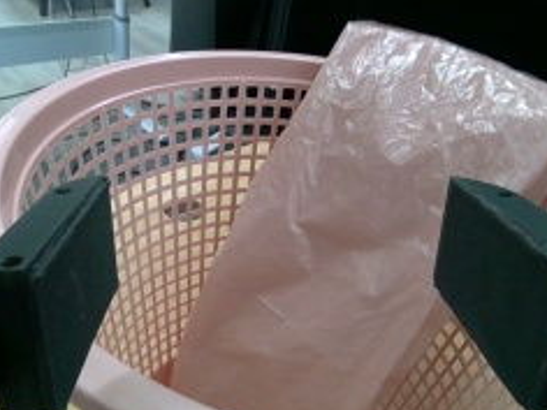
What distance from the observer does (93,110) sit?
0.24 metres

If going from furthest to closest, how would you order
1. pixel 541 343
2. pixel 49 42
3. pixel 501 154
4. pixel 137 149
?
pixel 49 42 → pixel 137 149 → pixel 501 154 → pixel 541 343

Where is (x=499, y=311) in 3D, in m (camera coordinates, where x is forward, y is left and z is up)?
(0.085, -0.037, -0.018)

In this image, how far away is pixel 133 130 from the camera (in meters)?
0.29

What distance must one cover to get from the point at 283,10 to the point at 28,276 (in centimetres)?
167.0

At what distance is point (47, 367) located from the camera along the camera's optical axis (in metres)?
0.07

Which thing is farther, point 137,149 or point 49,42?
point 49,42

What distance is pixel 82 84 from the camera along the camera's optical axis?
0.781 ft

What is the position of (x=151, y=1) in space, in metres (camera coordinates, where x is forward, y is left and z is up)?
(3.537, 0.862, 1.440)

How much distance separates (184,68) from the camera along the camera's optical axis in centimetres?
29.3

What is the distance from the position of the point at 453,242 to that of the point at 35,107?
18.3cm

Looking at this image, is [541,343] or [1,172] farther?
[1,172]

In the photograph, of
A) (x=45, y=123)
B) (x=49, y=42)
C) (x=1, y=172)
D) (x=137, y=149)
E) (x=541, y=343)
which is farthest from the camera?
(x=49, y=42)

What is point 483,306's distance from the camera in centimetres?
9.0

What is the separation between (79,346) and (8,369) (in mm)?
15

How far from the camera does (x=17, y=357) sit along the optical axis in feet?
0.24

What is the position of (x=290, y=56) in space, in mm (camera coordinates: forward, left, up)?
(327, -11, 95)

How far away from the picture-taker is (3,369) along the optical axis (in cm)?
7.3

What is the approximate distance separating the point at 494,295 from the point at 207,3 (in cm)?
191.2

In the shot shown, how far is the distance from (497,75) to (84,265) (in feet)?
0.75

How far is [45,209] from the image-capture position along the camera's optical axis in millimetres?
90

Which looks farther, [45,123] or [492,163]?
[492,163]
